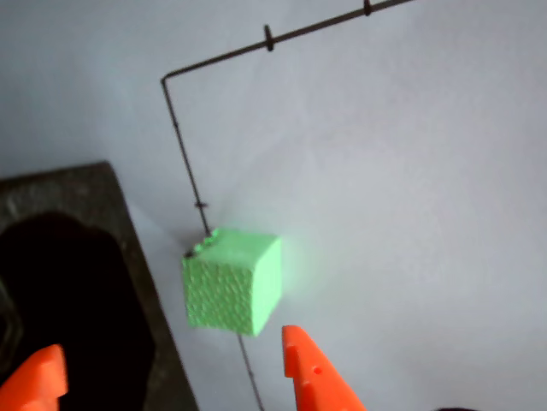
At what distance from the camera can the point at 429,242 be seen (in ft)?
0.585

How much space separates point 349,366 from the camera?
0.728ft

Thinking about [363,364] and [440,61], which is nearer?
[440,61]

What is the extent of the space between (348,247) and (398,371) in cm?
10.0

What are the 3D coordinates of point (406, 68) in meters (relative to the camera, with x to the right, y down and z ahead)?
(0.070, -0.074, 0.155)

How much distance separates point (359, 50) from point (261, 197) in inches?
4.04

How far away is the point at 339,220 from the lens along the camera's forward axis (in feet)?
0.622

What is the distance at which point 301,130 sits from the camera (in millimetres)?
179

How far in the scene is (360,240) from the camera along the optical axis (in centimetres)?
19.0

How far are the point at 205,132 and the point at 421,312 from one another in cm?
18.4

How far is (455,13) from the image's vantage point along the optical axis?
142 millimetres

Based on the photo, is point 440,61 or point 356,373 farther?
point 356,373

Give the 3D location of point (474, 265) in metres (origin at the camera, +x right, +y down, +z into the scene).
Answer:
(0.119, 0.033, 0.175)

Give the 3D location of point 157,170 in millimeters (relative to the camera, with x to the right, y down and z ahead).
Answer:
(-83, -28, 216)

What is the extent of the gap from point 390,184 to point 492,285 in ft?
0.279

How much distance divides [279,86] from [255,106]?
0.019 meters

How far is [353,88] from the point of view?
16.4cm

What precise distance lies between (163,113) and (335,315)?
0.183 meters

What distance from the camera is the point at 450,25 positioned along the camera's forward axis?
14.4 cm

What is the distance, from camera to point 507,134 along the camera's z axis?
0.151 metres
